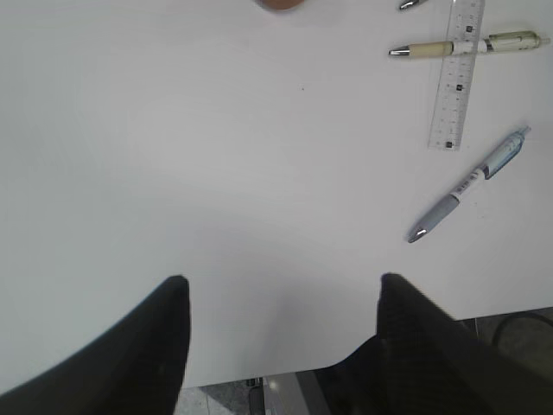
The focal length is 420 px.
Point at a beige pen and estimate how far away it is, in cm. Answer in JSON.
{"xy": [515, 41], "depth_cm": 37.6}
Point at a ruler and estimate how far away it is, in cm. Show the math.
Position in the image: (465, 15)
Endpoints: (441, 71), (471, 76)
Apparent span = sqrt((471 - 441)^2 + (76 - 71)^2) = 30 px
Actual span: about 2.8 cm
Depth = focal length * actual span / apparent span = 420 * 2.8 / 30 = 39.2 cm
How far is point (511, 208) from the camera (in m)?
0.38
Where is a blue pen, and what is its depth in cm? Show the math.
Position in the image: (511, 144)
Endpoints: (409, 242), (530, 128)
Apparent span = sqrt((530 - 409)^2 + (242 - 128)^2) = 166 px
Actual span: about 15.1 cm
Depth = focal length * actual span / apparent span = 420 * 15.1 / 166 = 38.2 cm
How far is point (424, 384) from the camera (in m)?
0.09
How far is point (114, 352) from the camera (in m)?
0.08
